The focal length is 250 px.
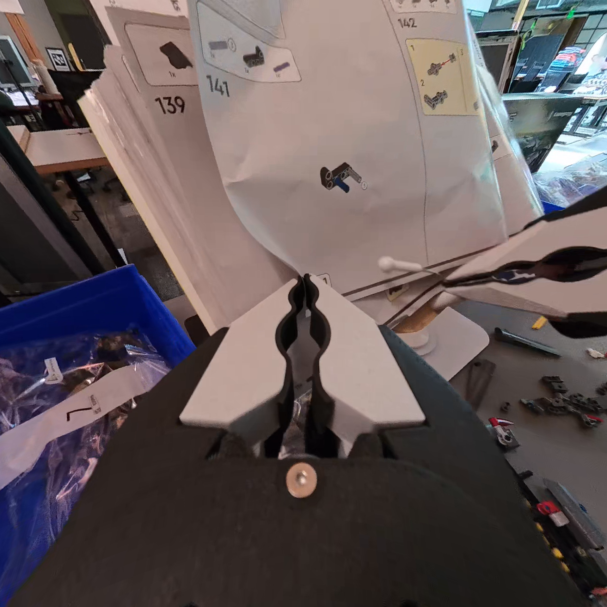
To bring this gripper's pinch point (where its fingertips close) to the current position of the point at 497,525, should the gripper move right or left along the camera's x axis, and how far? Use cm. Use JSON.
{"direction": "right", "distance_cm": 3.5}

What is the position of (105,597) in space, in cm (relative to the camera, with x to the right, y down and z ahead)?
(-2.9, 4.3, 3.7)

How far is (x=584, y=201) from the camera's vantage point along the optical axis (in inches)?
5.83

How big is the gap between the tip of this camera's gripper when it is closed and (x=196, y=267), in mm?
59

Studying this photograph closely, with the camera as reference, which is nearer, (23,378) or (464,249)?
(464,249)

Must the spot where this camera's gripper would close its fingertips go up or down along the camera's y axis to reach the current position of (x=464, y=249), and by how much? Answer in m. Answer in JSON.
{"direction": "up", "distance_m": 0.026}

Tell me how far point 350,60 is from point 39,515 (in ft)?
1.276

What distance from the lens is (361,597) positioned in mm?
37

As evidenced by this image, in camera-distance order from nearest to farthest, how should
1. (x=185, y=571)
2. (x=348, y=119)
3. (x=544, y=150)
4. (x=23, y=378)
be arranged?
(x=185, y=571)
(x=348, y=119)
(x=23, y=378)
(x=544, y=150)

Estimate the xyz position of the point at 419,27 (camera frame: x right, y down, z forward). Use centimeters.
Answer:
(7.5, -18.0, 16.5)

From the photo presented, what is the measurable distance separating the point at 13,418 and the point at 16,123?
3614mm

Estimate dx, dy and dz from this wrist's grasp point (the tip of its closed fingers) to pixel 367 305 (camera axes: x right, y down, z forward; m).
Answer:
(0.042, 0.017, 0.018)

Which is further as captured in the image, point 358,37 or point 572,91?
point 572,91

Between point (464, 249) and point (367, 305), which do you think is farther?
point (464, 249)

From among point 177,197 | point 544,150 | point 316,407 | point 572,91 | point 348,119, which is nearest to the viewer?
point 316,407

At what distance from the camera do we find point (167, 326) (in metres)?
0.304

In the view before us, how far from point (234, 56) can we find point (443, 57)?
148 mm

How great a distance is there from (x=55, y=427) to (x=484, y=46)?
118.0 centimetres

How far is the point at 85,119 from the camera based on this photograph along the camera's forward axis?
6.855 ft

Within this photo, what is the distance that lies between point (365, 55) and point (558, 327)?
21.9 cm

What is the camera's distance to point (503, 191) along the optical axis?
0.757 ft

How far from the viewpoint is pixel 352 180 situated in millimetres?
156

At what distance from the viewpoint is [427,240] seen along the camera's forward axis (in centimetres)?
18.3

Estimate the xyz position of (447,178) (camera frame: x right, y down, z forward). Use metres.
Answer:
(0.104, -0.090, 0.184)

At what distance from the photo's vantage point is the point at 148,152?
12.4cm

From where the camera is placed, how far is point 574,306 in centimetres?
14.6

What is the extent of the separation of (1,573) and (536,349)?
60.8cm
